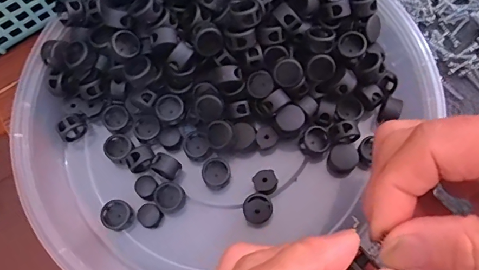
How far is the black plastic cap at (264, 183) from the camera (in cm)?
24.9
